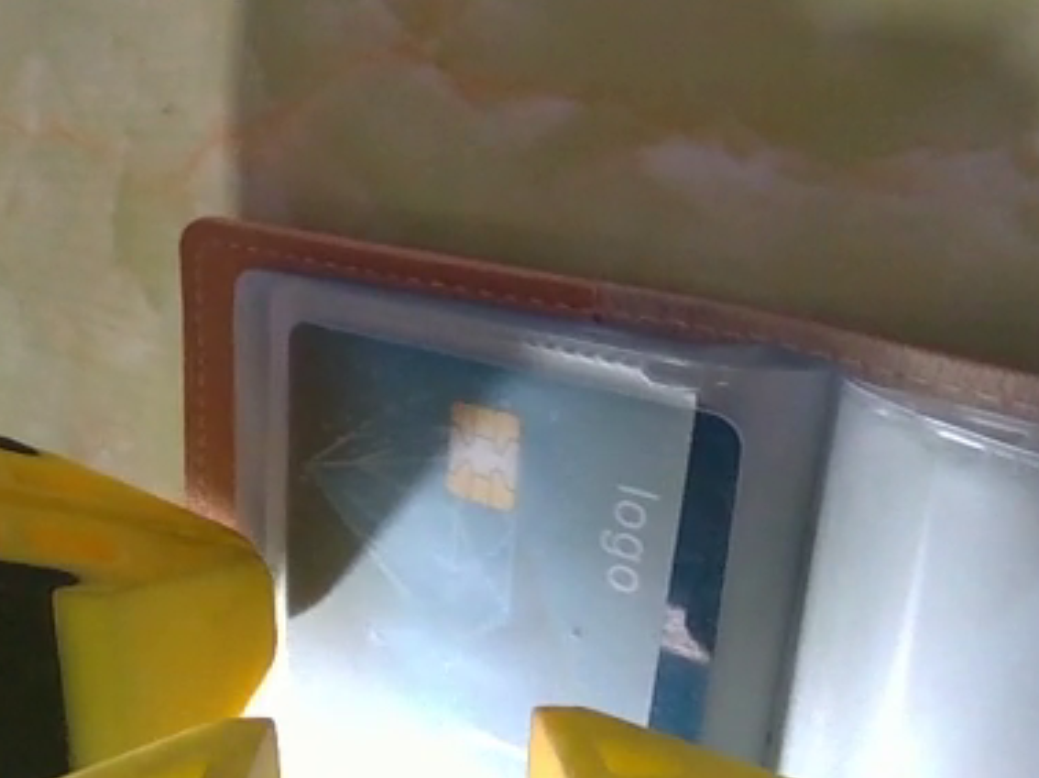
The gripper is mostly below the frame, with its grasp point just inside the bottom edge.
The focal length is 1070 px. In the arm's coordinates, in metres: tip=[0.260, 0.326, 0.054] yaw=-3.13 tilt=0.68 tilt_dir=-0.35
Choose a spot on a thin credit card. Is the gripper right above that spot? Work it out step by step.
Thin credit card: pixel (490, 523)
Where the gripper would land: (552, 643)
Offset right in the picture ≈ -0.008 m
Offset up in the picture ≈ 0.012 m
Picture right, in the arm's axes = (cos(yaw), sin(yaw)) = (cos(-3.13), sin(-3.13)) = (-1.000, -0.012)
Picture up, in the arm's axes = (-sin(yaw), cos(yaw)) = (0.012, -1.000)
Move = offset right × picture right + offset up × picture up = -0.008 × (-1.000, -0.012) + 0.012 × (0.012, -1.000) = (0.008, -0.012) m
Goal = tip + move = (0.260, 0.326) + (0.008, -0.012) = (0.268, 0.314) m
Distance to move = √(0.008² + (-0.012)²) = 0.014 m
Lined up (within 0.02 m)? 0.014 < 0.02, so yes
